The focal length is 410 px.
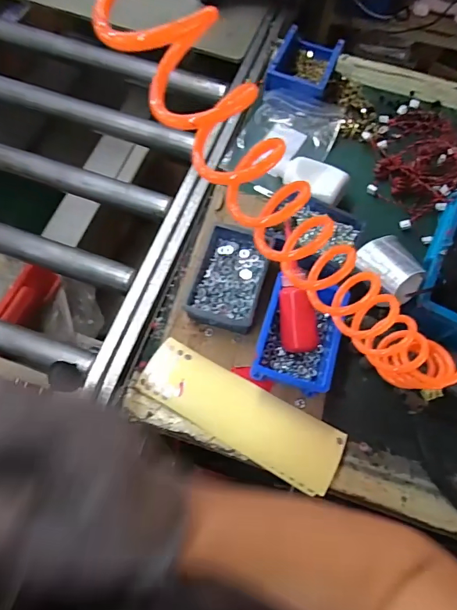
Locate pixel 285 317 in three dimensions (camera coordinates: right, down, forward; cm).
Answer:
(7.4, 1.6, 53.1)

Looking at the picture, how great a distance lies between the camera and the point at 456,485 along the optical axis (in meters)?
0.509

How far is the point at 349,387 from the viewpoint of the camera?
1.817 feet

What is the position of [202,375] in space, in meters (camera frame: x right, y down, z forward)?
(-0.034, 0.092, 0.540)

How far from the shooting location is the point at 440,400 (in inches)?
21.23

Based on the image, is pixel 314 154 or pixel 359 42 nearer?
pixel 314 154

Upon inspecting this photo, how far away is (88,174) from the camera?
0.720 m

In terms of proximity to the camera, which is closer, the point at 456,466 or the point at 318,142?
the point at 456,466

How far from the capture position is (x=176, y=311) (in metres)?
0.582

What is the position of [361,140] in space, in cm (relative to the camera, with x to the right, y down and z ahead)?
(23.5, -28.9, 71.9)

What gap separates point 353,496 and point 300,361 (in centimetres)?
17.5

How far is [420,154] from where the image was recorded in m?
0.677

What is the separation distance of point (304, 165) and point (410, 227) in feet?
0.639

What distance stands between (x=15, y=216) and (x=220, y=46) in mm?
1356

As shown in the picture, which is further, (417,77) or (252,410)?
(417,77)

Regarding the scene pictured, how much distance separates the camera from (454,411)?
21.09 inches

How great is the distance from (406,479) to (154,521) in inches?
16.49

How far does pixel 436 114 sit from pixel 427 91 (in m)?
0.062

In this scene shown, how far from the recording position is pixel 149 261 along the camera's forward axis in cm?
63.6

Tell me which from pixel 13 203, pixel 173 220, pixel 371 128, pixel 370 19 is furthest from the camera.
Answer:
pixel 13 203

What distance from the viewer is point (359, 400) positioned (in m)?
0.550

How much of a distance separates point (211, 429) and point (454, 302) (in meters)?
0.361

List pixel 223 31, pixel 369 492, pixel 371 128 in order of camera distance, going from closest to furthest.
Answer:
pixel 369 492 < pixel 371 128 < pixel 223 31
